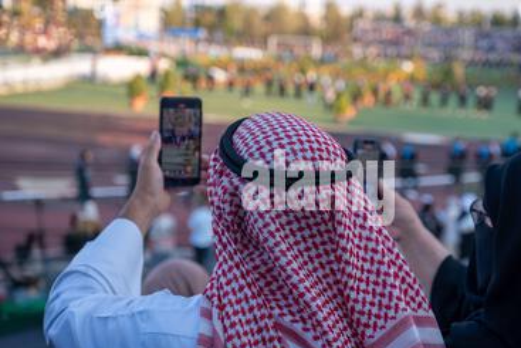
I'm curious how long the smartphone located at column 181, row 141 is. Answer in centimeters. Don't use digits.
Sixteen centimetres.
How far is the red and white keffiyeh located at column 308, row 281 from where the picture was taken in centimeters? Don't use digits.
Two hundred one centimetres.
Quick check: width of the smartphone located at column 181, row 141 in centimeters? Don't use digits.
Seven centimetres.
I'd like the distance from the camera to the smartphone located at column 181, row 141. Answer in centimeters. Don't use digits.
Two hundred forty-one centimetres.
